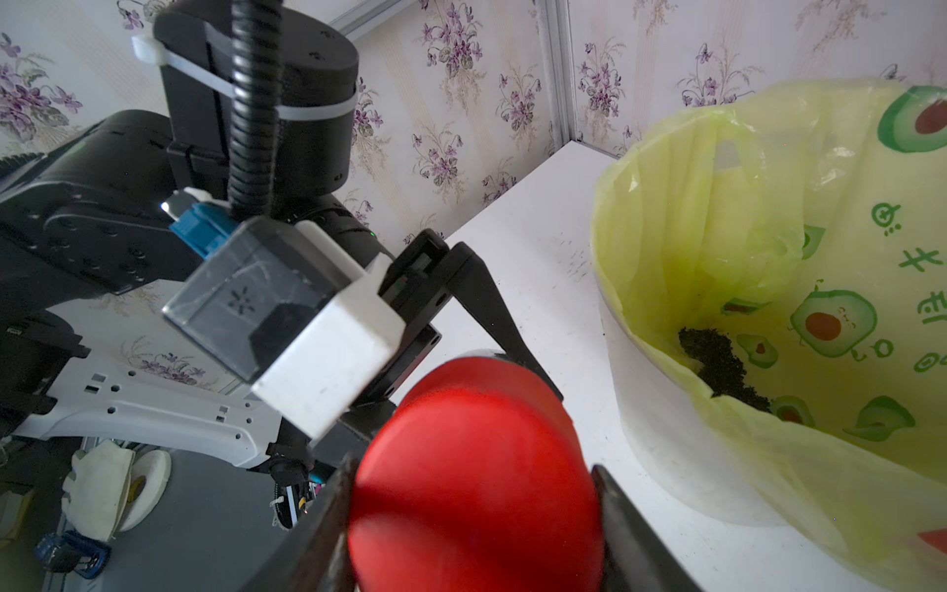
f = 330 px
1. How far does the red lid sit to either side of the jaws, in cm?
left by 0.1
